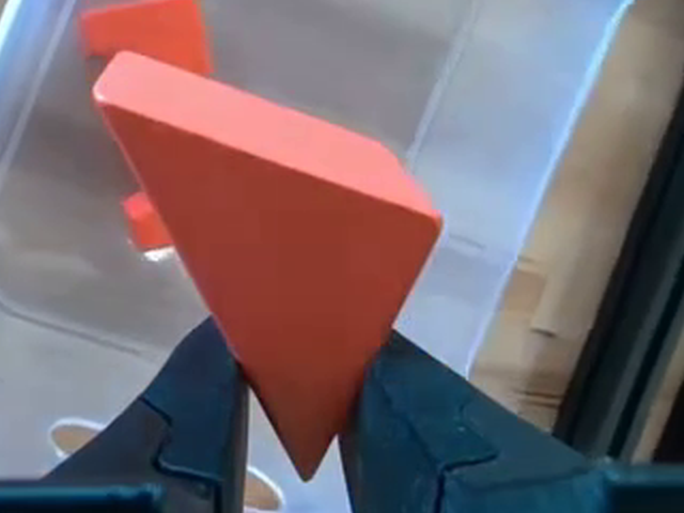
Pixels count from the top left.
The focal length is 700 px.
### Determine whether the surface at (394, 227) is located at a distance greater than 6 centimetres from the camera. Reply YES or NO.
YES

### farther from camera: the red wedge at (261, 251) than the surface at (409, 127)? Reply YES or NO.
NO

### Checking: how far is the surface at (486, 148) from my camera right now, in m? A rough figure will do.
Somewhere near 0.25 metres.

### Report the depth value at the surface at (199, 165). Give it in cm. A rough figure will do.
7 centimetres.

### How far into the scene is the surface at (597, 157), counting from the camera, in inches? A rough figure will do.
Roughly 11 inches from the viewpoint.

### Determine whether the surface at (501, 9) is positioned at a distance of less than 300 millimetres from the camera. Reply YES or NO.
YES

